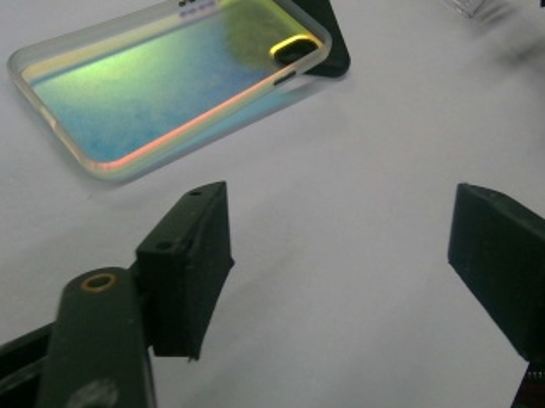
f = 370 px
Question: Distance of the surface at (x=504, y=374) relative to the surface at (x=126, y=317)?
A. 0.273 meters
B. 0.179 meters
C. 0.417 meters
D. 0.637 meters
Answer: B

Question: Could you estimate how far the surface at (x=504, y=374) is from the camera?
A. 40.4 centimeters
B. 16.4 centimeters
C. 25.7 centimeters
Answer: B

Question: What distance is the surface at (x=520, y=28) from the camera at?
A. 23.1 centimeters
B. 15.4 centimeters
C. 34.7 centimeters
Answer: C

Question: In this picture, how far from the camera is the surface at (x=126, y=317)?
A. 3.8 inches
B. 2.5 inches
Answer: B

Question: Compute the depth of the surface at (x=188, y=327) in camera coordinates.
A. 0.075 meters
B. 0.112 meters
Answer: A

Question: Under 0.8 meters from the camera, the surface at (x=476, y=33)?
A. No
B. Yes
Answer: B

